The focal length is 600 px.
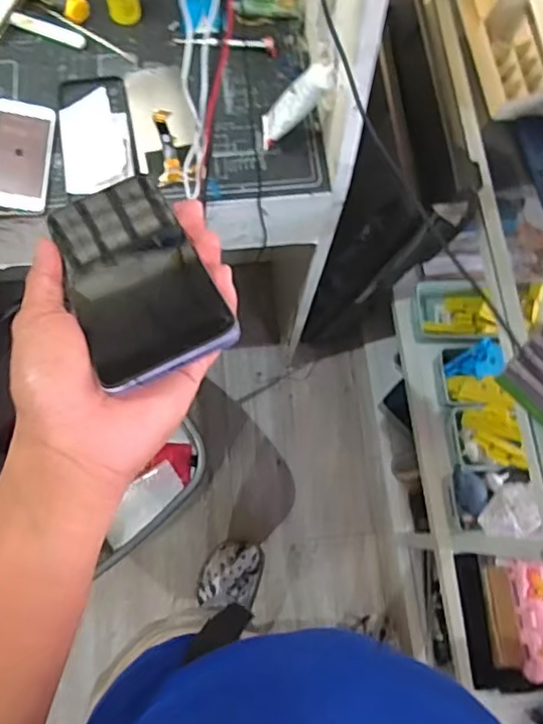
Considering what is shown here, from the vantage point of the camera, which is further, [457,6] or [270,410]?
[270,410]

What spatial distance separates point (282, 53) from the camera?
2.361 feet

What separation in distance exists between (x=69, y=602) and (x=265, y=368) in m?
1.134

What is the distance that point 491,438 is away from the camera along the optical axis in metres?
1.025

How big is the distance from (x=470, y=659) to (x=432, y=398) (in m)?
0.420

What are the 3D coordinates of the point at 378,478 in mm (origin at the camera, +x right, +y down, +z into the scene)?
(237, 258, 1363)

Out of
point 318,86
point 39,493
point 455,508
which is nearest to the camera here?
point 39,493

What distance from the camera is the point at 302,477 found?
136.2 cm

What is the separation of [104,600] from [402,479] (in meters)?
0.676

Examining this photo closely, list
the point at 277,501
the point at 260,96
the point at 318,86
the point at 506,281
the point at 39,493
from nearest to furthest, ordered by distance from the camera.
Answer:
1. the point at 39,493
2. the point at 318,86
3. the point at 260,96
4. the point at 506,281
5. the point at 277,501

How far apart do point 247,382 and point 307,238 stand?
0.668 meters

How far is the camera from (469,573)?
3.377 ft

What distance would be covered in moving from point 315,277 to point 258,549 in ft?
2.192

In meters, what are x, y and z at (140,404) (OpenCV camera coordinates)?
(-0.066, 0.021, 0.303)

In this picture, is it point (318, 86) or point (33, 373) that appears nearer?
point (33, 373)

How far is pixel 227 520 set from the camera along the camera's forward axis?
1.326 metres

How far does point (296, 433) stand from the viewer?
1.378 metres

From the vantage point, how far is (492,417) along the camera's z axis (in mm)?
1020

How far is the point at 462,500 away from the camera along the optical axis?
993mm

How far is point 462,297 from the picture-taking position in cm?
111.9

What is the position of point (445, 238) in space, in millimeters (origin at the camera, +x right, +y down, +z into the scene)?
(255, -182, 882)

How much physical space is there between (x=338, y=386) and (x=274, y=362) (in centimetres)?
16.1

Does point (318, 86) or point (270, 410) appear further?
point (270, 410)
